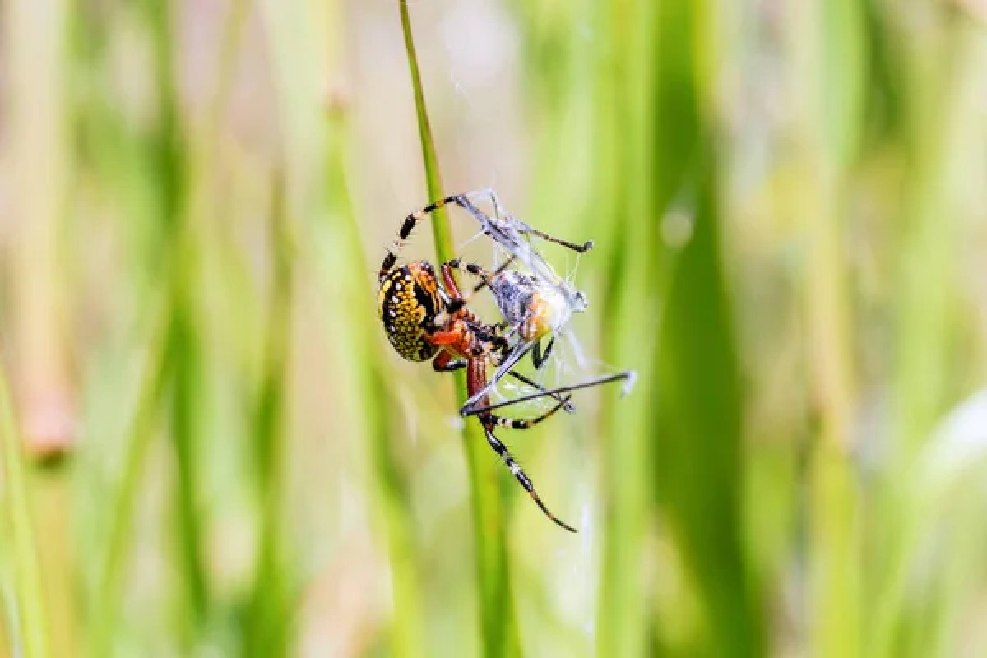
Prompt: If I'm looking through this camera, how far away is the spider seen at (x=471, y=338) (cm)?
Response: 16.9 cm

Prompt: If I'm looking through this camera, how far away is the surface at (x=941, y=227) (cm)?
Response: 17.3 cm

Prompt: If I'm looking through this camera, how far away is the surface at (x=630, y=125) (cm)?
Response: 14.4 cm

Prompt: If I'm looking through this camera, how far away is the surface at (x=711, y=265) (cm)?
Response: 17.3 cm

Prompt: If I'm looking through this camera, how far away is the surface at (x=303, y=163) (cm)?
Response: 15.8 cm

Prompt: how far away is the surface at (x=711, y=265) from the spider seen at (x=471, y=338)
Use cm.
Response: 2.8 cm

